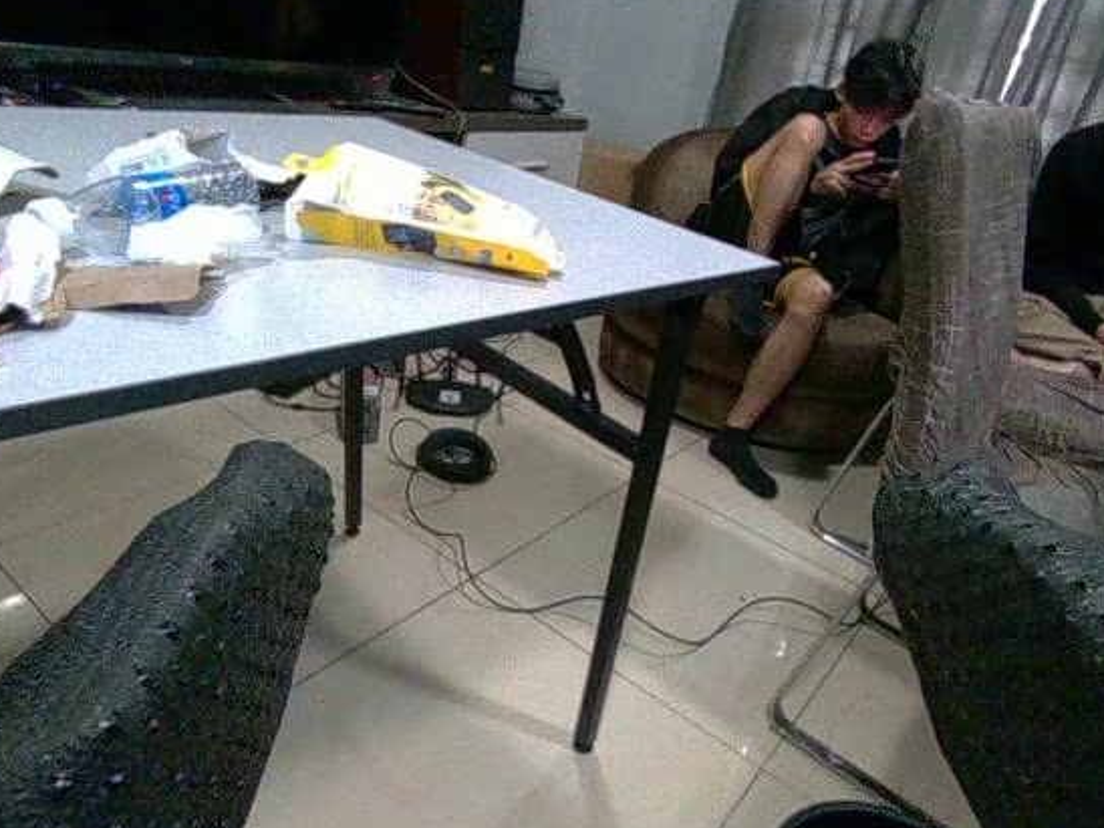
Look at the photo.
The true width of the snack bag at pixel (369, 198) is 2.5 inches.
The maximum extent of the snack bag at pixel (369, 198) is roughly 7.5 inches.
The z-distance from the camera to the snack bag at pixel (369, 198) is 24.0 inches.
